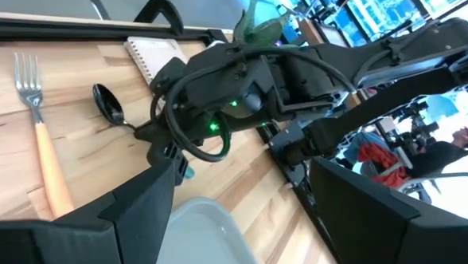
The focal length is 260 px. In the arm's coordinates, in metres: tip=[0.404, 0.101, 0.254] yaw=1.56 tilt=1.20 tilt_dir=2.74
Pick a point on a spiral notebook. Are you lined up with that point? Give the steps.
Spiral notebook: at (156, 54)
Where the gripper would land if it went straight down: (52, 261)
Error right in the picture ≈ 0.042 m
Error up in the picture ≈ 0.351 m
Picture right, in the arm's axes = (cos(yaw), sin(yaw)) = (cos(1.56), sin(1.56)) = (0.011, 1.000)
Picture up, in the arm's axes = (-sin(yaw), cos(yaw)) = (-1.000, 0.011)
Move = error right × picture right + error up × picture up = 0.042 × (0.011, 1.000) + 0.351 × (-1.000, 0.011) = (-0.351, 0.046) m
New position = tip + move = (0.404, 0.101) + (-0.351, 0.046) = (0.053, 0.147) m
Length of the move = √((-0.351)² + 0.046²) = 0.354 m
Lined up (within 0.02 m)? 0.354 ≥ 0.02, so no
